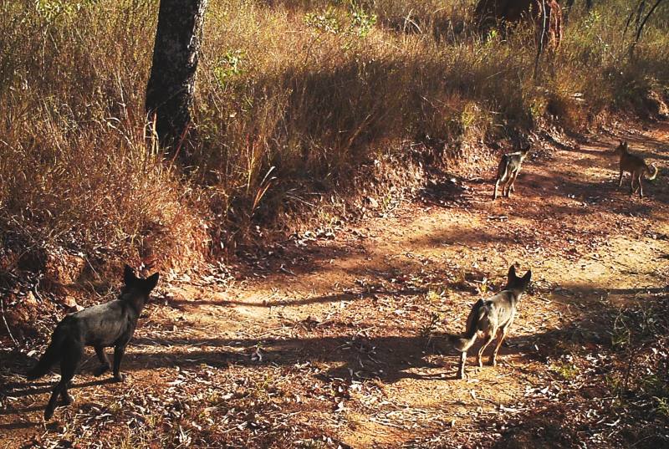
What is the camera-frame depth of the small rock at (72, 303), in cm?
521.1
